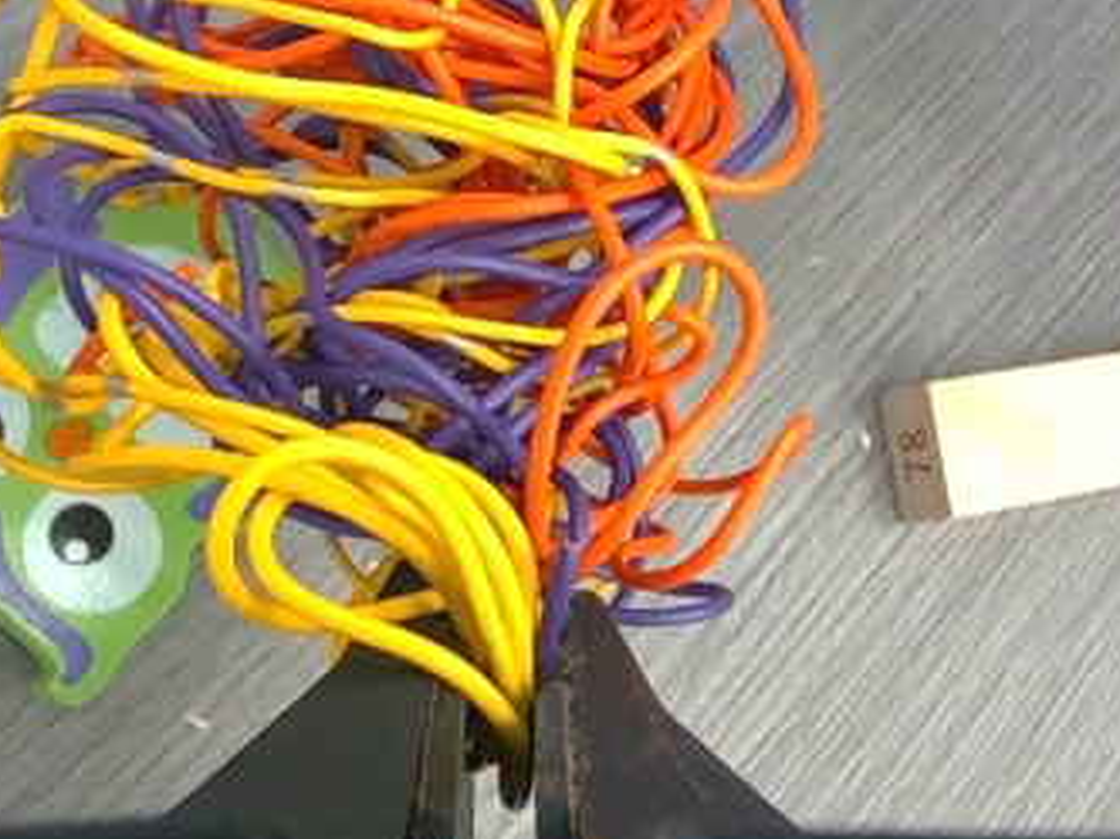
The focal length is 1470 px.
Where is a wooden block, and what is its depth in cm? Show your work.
Location: (1013, 438)
Endpoints: (1051, 366), (1071, 497)
Apparent span = sqrt((1071 - 1051)**2 + (497 - 366)**2) = 133 px
Actual span ~ 2.4 cm
Distance = focal length * actual span / apparent span = 1470 * 2.4 / 133 = 26.5 cm
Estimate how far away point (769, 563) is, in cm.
25.3
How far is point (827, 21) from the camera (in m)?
0.273
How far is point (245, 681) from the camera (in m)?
0.212
